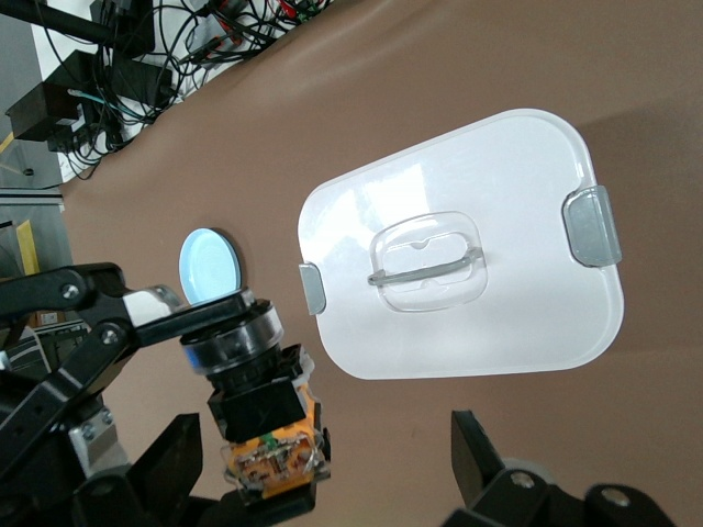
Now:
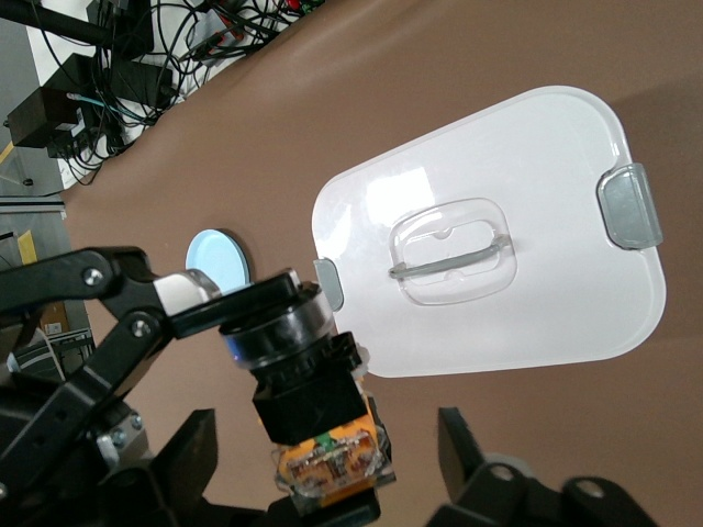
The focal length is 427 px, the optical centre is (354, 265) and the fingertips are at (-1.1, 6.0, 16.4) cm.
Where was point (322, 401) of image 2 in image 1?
[266, 405]
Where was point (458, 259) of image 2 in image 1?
[433, 269]
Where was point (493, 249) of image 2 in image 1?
[465, 261]
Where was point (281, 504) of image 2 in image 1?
[231, 495]
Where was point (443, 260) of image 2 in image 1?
[419, 270]
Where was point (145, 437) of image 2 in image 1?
[114, 431]
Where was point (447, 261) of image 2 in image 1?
[423, 271]
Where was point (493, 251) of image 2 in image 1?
[466, 263]
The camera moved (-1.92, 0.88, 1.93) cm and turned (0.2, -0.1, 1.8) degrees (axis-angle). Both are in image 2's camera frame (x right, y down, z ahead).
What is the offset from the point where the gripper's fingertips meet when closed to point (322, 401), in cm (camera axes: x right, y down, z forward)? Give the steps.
Same point in image 1: (266, 405)
Lens distortion: small
With the camera's turn undone = (266, 405) rotated by (-0.2, 0.1, -1.8) degrees = (271, 409)
Parallax in x = 271 - 322 = -51 px
Pixels from centre = 271 - 354 = -83 px
Depth = (focal length × move right - pixels from centre × move ahead) / parallax = (427 × (-1.92) - (-83) × 1.93) / (-51) = (-819.84 - (-160.19)) / (-51) = -659.65 / (-51) = 12.9 cm
Right of the camera = (x - centre x) × depth / focal length = (322 - 354) × 12.9 / 427 = -1.0 cm
Down from the camera = (y - centre y) × depth / focal length = (401 - 265) × 12.9 / 427 = 4.1 cm
From the fingertips = (right, down, depth) - fingertips = (-1.0, 4.1, 12.9) - (-1.1, 6.0, 16.4) = (0.1, -1.9, -3.5) cm
Between the fingers? no
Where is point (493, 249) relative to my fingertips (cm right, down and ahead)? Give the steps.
Same point in image 1: (465, 261)
Lens distortion: small
With the camera's turn undone = (465, 261) rotated by (-0.2, 0.1, -1.8) degrees = (466, 259)
Parallax in x = 466 - 493 = -27 px
Pixels from centre = 466 - 354 = 112 px
Depth = (focal length × move right - pixels from centre × move ahead) / parallax = (427 × (-1.92) - 112 × 1.93) / (-27) = (-819.84 - 216.16) / (-27) = -1036 / (-27) = 38.4 cm
Right of the camera = (x - centre x) × depth / focal length = (493 - 354) × 38.4 / 427 = 12.5 cm
Down from the camera = (y - centre y) × depth / focal length = (249 - 265) × 38.4 / 427 = -1.4 cm
From the fingertips = (right, down, depth) - fingertips = (12.5, -1.4, 38.4) - (-1.1, 6.0, 16.4) = (13.6, -7.4, 22.0) cm
Between the fingers? no
